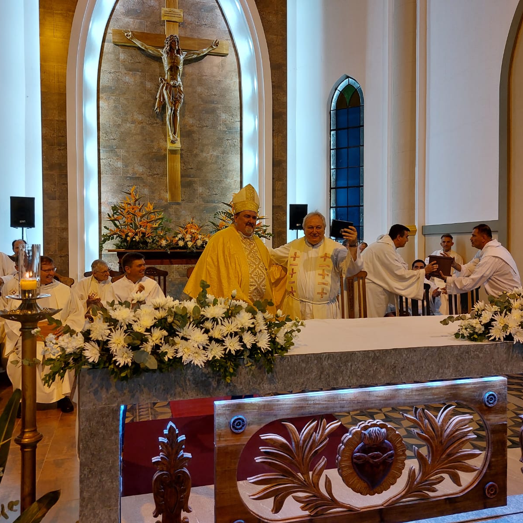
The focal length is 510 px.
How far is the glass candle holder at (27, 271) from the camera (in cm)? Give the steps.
Edges: (29, 245), (28, 298)
Physical size ≈ 22.8 cm
Size in pixels = sqrt((29 - 28)^2 + (298 - 245)^2) = 53 px
Depth = focal length * physical size / size in pixels = 510 * 22.8 / 53 = 219.4 cm
